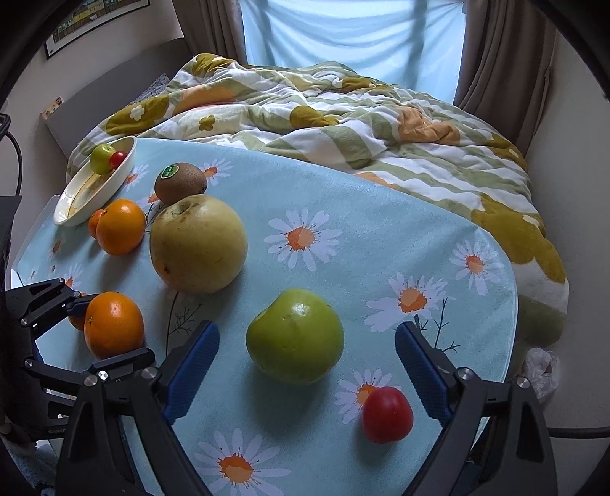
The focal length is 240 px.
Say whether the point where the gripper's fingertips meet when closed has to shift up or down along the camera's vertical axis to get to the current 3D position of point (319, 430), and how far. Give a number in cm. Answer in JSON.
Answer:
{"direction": "down", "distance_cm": 6.9}

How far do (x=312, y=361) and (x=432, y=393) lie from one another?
0.186 feet

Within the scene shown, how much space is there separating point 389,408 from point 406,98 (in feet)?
3.274

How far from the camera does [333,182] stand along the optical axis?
22.1 centimetres

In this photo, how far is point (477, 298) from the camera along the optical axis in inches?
5.85

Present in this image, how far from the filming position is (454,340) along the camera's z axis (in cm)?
13.7

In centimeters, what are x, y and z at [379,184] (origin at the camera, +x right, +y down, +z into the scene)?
(7.4, -7.7, 22.0)

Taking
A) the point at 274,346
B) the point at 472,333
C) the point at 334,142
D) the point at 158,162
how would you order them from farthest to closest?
the point at 334,142 → the point at 158,162 → the point at 472,333 → the point at 274,346

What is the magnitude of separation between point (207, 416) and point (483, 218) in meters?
0.479

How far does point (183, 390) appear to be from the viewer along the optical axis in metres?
0.071

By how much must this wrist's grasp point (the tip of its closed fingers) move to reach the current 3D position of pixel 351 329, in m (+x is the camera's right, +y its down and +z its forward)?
(0.030, 0.009, 0.021)

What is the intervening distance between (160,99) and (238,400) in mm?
1088

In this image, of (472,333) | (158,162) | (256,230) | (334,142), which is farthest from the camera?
(334,142)

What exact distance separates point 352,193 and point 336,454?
0.213 m

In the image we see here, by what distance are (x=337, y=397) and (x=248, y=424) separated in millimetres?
60

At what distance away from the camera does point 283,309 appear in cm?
11.1

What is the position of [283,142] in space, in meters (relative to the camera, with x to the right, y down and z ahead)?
(-0.047, -0.257, 0.463)

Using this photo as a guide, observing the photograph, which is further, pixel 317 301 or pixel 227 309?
pixel 227 309

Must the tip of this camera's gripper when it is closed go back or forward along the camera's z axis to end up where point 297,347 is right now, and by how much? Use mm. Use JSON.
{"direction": "back", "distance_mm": 26}

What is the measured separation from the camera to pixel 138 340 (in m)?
0.131

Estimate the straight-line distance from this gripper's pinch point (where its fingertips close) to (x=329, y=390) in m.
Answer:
0.047

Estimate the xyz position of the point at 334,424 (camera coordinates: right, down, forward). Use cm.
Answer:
(1.8, 10.1, 11.9)

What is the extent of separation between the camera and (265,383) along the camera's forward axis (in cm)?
13.5

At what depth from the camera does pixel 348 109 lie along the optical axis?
666 millimetres

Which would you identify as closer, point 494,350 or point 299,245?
point 494,350

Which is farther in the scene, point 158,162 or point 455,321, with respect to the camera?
point 158,162

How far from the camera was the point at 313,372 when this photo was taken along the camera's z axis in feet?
0.343
